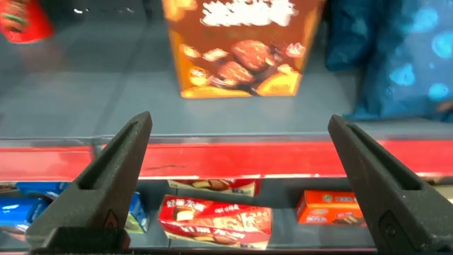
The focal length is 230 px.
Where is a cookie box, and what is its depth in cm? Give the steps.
Position in the image: (231, 225)
Edge pixels: (159, 215), (271, 230)
Apparent size = √((271 - 159)² + (230 - 215)²) = 113 px
True size ≈ 23.5 cm
Depth = focal length · true size / apparent size = 230 · 23.5 / 113 = 47.8 cm
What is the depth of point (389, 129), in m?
0.231
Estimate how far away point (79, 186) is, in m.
0.075
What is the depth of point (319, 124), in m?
0.239
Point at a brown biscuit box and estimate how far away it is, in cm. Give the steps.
Position in the image: (241, 39)
Edge pixels: (172, 49), (307, 49)
Apparent size = 307 - 172 = 135 px
True size ≈ 12.9 cm
Depth = focal length · true size / apparent size = 230 · 12.9 / 135 = 22.0 cm
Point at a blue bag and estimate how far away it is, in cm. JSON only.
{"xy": [408, 83], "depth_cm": 20.5}
